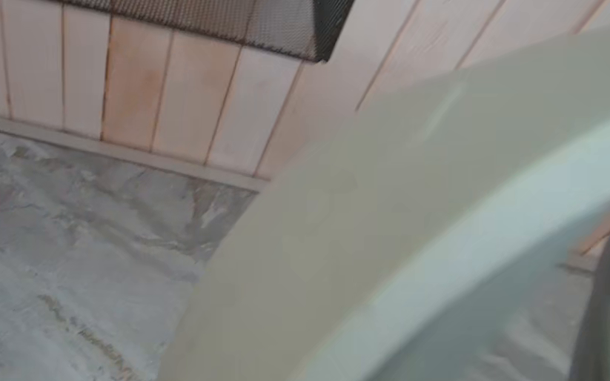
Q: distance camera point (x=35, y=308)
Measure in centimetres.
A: ~42.6cm.
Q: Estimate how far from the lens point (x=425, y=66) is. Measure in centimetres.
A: ~55.7cm.
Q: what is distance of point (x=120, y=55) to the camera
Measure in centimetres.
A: ~51.1cm.
